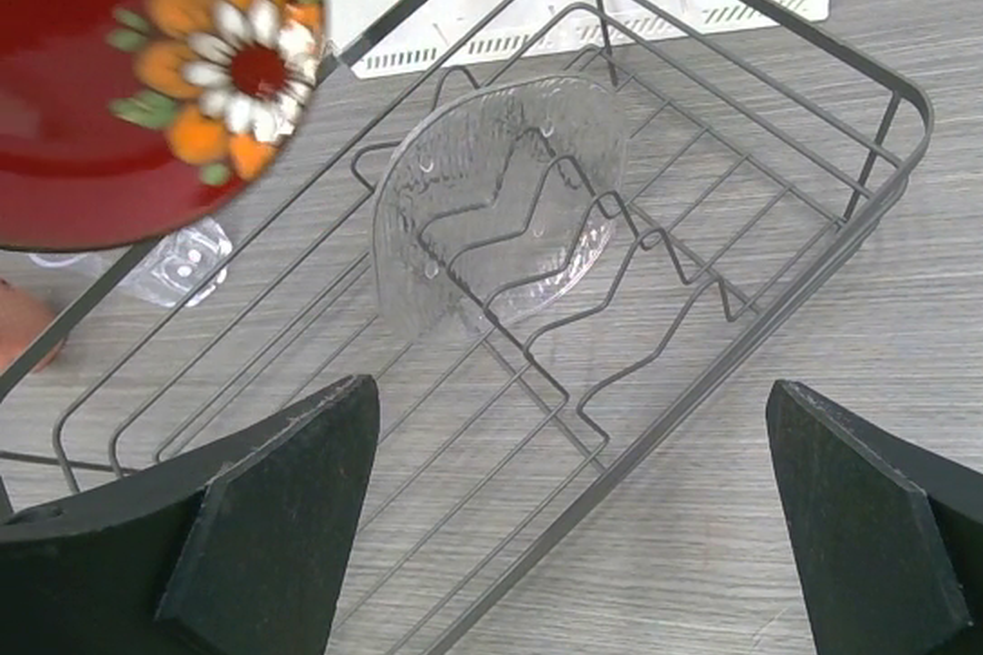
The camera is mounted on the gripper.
> To get the glossy red flower plate at (163, 17) more centred, should the arm rotate the camera a bit left?
[1] yes
[2] no
1
> Does the right half of the photo contain more or less of the glossy red flower plate at (163, 17) than the left half?
[1] less
[2] more
1
